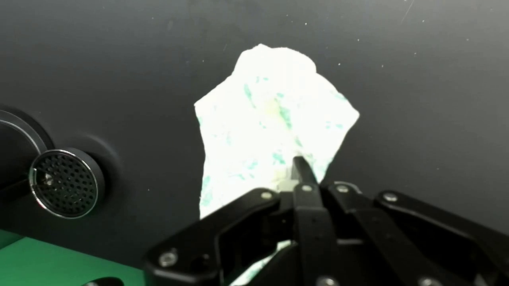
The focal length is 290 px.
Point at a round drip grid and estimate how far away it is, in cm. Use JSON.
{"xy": [66, 182], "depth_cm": 36.0}
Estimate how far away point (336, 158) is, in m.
0.345
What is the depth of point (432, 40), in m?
0.303
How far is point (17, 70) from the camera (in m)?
0.357
